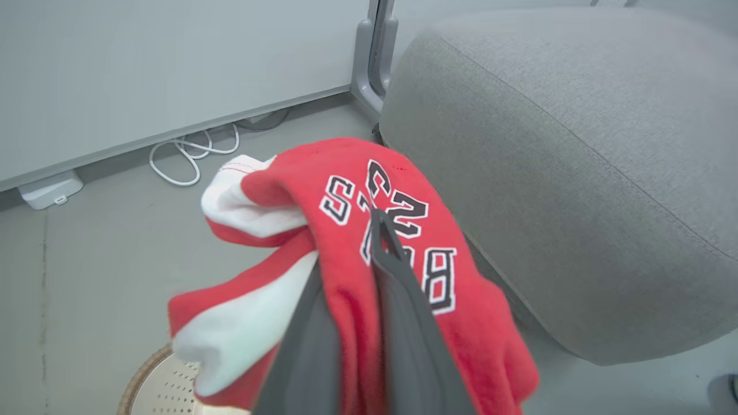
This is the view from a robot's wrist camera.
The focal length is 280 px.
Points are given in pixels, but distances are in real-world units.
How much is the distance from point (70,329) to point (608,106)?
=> Roughly 80.3 centimetres in a straight line.
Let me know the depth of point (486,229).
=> That's 41.8 centimetres.
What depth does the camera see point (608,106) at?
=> Maybe 31.1 centimetres.
